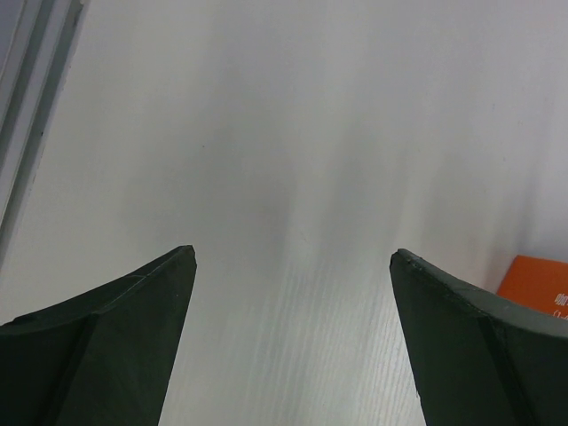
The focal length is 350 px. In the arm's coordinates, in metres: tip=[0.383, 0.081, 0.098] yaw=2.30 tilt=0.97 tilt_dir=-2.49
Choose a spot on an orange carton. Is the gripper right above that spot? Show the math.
Orange carton: at (535, 283)
Where the gripper would land: (278, 253)
Error right in the picture ≈ 0.162 m
Error up in the picture ≈ -0.019 m
Picture right, in the arm's axes = (cos(yaw), sin(yaw)) = (cos(2.30), sin(2.30)) = (-0.666, 0.746)
Picture up, in the arm's axes = (-sin(yaw), cos(yaw)) = (-0.746, -0.666)
Move = error right × picture right + error up × picture up = 0.162 × (-0.666, 0.746) + (-0.019) × (-0.746, -0.666) = (-0.094, 0.134) m
Target = tip + move = (0.383, 0.081) + (-0.094, 0.134) = (0.289, 0.215) m
Distance to move = √((-0.094)² + 0.134²) = 0.164 m
Lined up (within 0.02 m)? 0.164 ≥ 0.02, so no
